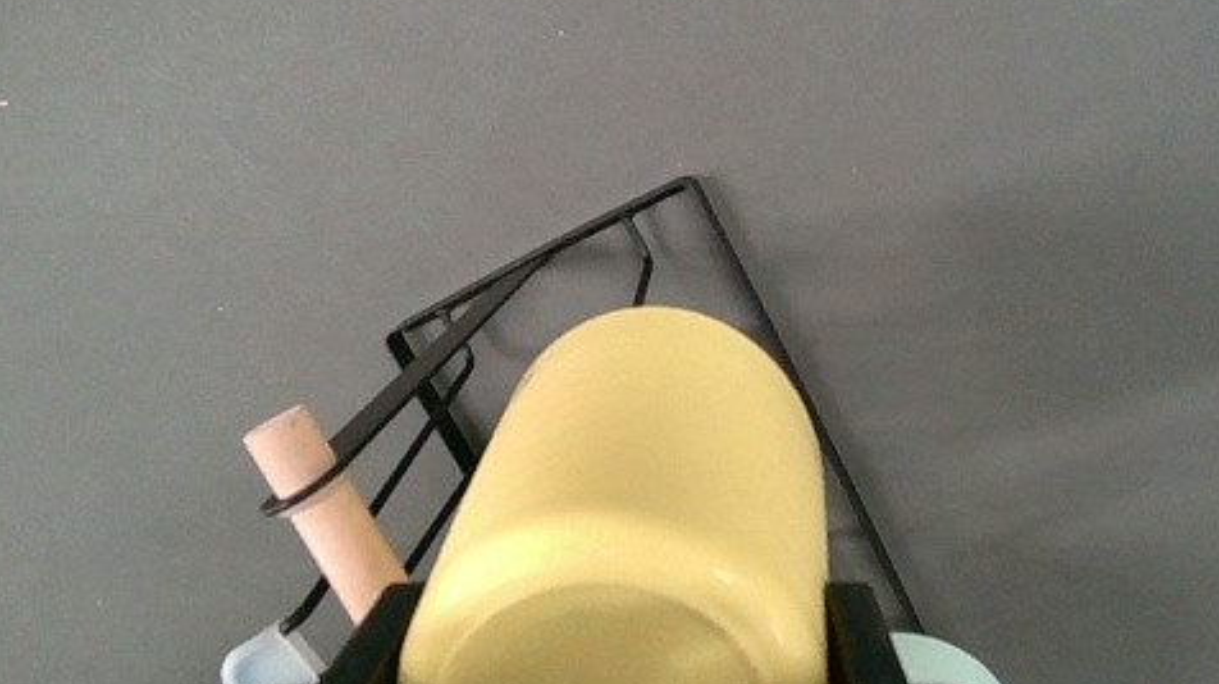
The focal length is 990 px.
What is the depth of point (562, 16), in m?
0.337
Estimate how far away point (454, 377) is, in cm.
38.0
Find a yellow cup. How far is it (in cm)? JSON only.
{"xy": [610, 672], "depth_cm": 12.4}
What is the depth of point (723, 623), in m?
0.122
